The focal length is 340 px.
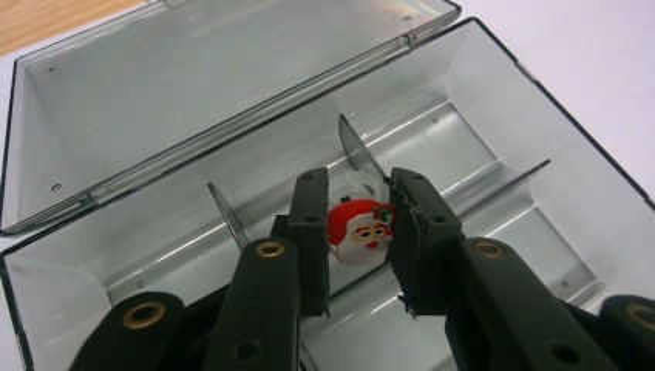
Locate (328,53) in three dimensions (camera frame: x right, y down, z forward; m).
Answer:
(0.000, -0.070, 0.178)

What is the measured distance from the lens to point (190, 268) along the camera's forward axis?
0.460 ft

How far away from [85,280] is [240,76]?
115mm

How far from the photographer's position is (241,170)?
13.7 centimetres

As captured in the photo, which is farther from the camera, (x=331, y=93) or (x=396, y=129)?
(x=396, y=129)

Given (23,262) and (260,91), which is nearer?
(23,262)

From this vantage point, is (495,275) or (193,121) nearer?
(495,275)

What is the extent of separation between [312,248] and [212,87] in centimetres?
12.8

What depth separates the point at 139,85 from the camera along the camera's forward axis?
0.564ft

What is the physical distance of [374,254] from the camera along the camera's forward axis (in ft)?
0.29

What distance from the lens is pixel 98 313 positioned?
12.7 centimetres

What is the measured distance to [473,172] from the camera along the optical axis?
15.5 cm

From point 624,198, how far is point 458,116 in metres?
0.07

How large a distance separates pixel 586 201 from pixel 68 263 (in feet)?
0.67

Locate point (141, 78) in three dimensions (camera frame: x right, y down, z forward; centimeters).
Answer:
(-9.7, -5.6, 17.4)

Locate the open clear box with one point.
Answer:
(495, 99)

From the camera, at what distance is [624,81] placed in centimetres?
17.4

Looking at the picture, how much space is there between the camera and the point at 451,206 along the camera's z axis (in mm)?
149
